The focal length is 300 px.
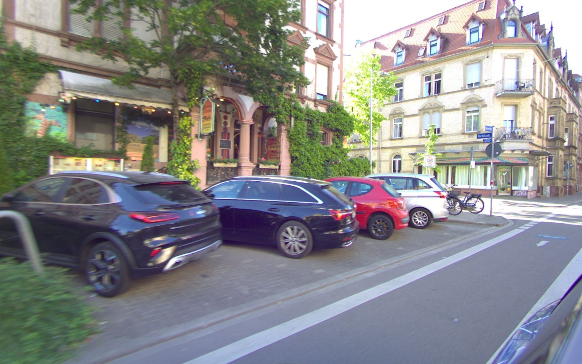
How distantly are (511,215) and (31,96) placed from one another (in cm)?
1786

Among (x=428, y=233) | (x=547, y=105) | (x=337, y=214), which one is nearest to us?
(x=337, y=214)

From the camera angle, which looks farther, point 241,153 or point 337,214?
point 241,153

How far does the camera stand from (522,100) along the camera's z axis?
2478 centimetres

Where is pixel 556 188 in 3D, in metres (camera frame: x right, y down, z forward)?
(25.62, 0.92, 28.58)

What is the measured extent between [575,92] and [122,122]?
51.5m

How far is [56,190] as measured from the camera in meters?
4.22

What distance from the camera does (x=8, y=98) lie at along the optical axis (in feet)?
28.4

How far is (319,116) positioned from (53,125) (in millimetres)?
11730

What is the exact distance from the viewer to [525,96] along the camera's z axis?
24.8 metres

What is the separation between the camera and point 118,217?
3.71m

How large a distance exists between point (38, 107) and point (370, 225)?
10320 mm

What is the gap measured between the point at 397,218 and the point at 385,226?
1.09ft

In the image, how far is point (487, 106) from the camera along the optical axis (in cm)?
2533

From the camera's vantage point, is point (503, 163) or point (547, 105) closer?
point (503, 163)

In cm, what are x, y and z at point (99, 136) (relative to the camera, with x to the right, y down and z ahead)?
(-648, -141, 1040)

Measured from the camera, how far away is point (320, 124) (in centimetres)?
1714

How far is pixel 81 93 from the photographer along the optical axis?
27.0ft

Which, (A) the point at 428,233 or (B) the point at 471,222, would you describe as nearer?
(A) the point at 428,233

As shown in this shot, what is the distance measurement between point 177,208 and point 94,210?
3.35ft

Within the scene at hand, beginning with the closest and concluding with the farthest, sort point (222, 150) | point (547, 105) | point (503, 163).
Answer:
point (222, 150)
point (503, 163)
point (547, 105)

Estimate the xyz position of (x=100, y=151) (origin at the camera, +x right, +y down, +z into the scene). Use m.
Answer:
(-6.27, -0.87, 10.09)

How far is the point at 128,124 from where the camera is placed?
10787 millimetres
